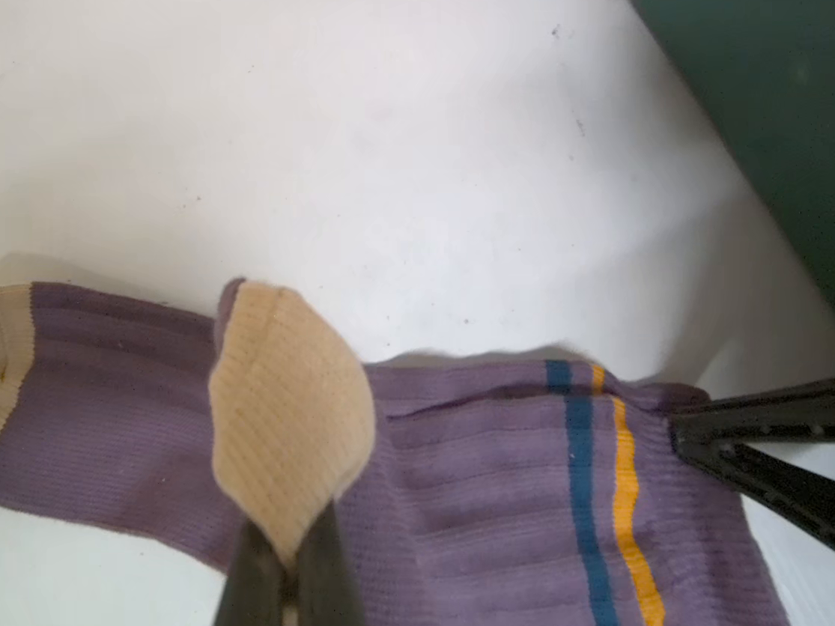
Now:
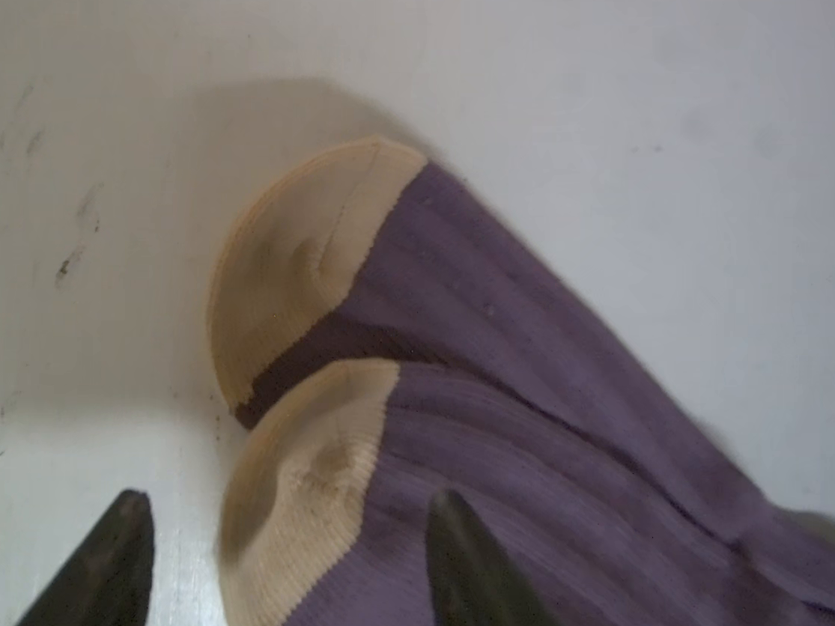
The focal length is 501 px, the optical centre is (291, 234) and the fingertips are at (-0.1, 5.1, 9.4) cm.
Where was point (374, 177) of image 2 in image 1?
[10, 305]
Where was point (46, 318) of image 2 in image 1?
out of view
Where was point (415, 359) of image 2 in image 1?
[82, 399]
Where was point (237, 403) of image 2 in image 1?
out of view
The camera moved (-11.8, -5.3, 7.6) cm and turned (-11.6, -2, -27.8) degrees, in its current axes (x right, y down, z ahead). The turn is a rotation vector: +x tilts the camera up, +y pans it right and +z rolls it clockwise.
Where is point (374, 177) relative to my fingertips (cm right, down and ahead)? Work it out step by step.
In image 1: (10, 305)
Lens distortion: small
Without the rotation = (10, 305) rotated by (11.6, 2, 27.8) degrees = (51, 72)
Parallax in x = 51 - 374 = -323 px
Pixels from centre = 51 - 291 = -240 px
Depth = (focal length · move right - pixels from centre · move ahead) / parallax = (501 · (-11.8) - (-240) · 7.6) / (-323) = (-5911.8 - (-1824)) / (-323) = -4087.8 / (-323) = 12.7 cm
Right of the camera = (x - centre x) · depth / focal length = (374 - 291) · 12.7 / 501 = 2.1 cm
Down from the camera = (y - centre y) · depth / focal length = (177 - 234) · 12.7 / 501 = -1.4 cm
From the fingertips = (right, down, depth) - fingertips = (2.1, -1.4, 12.7) - (-0.1, 5.1, 9.4) = (2.2, -6.5, 3.3) cm
Between the fingers? no
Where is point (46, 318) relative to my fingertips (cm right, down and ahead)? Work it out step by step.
In image 1: out of view, so can't triangulate
Depth by eye ≈ 12.7 cm
Right of the camera = (x - centre x) · depth / focal length = (46 - 291) · 12.7 / 501 = -6.2 cm
Down from the camera = (y - centre y) · depth / focal length = (318 - 234) · 12.7 / 501 = 2.1 cm
From the fingertips = (right, down, depth) - fingertips = (-6.2, 2.1, 12.7) - (-0.1, 5.1, 9.4) = (-6.1, -3.0, 3.3) cm
Between the fingers? no
